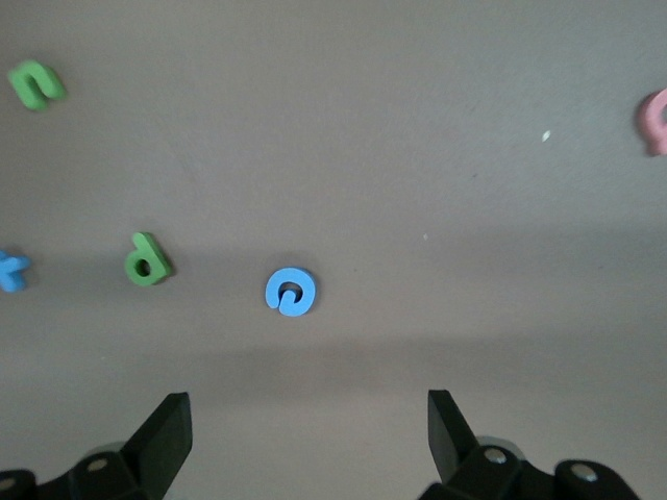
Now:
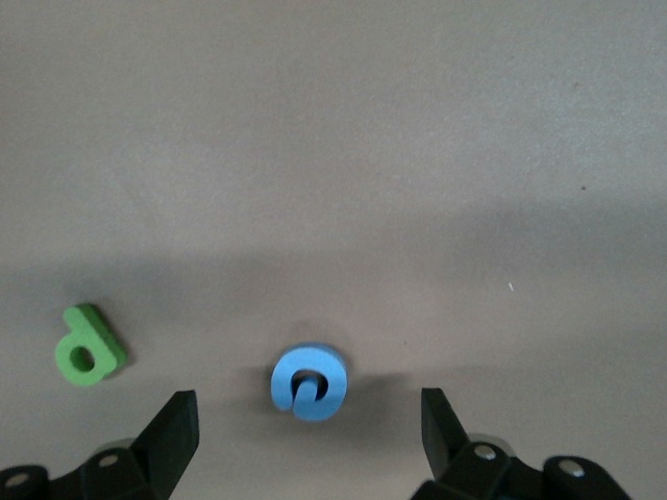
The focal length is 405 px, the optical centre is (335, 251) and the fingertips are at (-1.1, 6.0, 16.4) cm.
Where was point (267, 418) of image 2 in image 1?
[261, 315]
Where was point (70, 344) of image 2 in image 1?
[135, 257]
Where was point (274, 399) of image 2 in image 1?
[267, 300]
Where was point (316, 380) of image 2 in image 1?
[295, 291]
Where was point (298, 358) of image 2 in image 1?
[284, 275]
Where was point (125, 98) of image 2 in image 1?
[181, 96]
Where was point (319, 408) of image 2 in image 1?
[296, 308]
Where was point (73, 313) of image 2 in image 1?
[139, 236]
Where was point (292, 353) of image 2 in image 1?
[281, 271]
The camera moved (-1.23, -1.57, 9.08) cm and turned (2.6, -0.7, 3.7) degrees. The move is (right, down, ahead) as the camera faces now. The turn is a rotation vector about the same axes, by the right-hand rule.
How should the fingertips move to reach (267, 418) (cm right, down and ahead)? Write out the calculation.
Same point in image 1: (261, 315)
Lens distortion: small
With the camera's turn undone = (261, 315) rotated by (-2.6, 0.7, -3.7) degrees = (270, 338)
Disparity in y = 338 − 418 = -80 px
Pixels from centre = 338 − 251 = 87 px
Depth = (focal length × move down − pixels from centre × move ahead) ÷ disparity = (405 × (-1.57) − 87 × 9.08) ÷ (-80) = (-635.85 − 789.96) ÷ (-80) = -1425.81 ÷ (-80) = 17.8 cm
Right of the camera = (x − centre x) × depth ÷ focal length = (267 − 335) × 17.8 ÷ 405 = -3.0 cm
Down from the camera = (y − centre y) × depth ÷ focal length = (418 − 251) × 17.8 ÷ 405 = 7.3 cm
Offset = (right, down, depth) − fingertips = (-3.0, 7.3, 17.8) − (-1.1, 6.0, 16.4) = (-1.9, 1.3, 1.4) cm
Between the fingers? maybe
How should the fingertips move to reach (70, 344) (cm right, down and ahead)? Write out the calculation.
Same point in image 1: (135, 257)
Lens distortion: small
With the camera's turn undone = (135, 257) rotated by (-2.6, 0.7, -3.7) degrees = (142, 288)
Disparity in x = 142 − 70 = 72 px
Pixels from centre = 142 − 335 = -193 px
Depth = (focal length × move right − pixels from centre × move ahead) ÷ disparity = (405 × (-1.23) − (-193) × 9.08) ÷ 72 = (-498.15 − (-1752.44)) ÷ 72 = 1254.29 ÷ 72 = 17.4 cm
Right of the camera ≈ -11.6 cm
Down from the camera ≈ 4.0 cm
Offset = (right, down, depth) − fingertips = (-11.6, 4.0, 17.4) − (-1.1, 6.0, 16.4) = (-10.5, -2.0, 1.0) cm
Between the fingers? no
